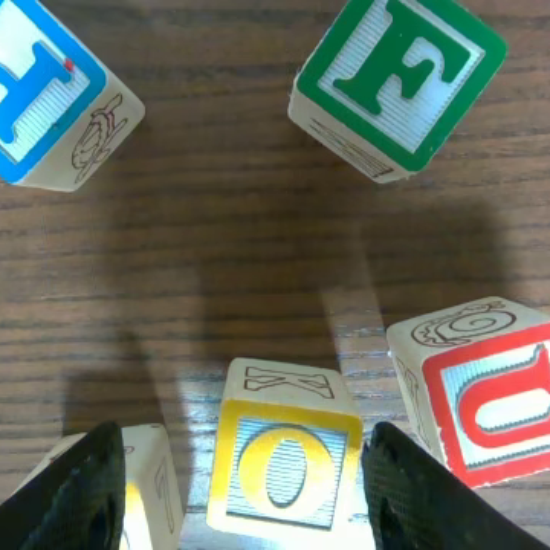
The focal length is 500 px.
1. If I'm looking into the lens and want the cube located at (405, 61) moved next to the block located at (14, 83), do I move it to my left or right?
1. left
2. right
2.
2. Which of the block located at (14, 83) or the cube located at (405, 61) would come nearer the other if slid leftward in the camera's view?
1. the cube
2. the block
1.
